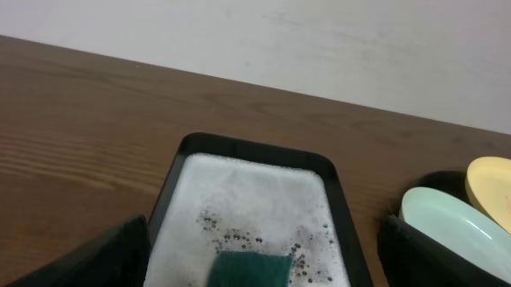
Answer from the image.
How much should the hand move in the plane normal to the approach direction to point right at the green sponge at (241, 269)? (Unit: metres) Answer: 0.018 left / 0.128 down
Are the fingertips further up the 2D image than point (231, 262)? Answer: yes
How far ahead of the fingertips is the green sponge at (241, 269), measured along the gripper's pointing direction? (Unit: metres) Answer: 0.084
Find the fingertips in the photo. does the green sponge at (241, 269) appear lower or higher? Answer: lower
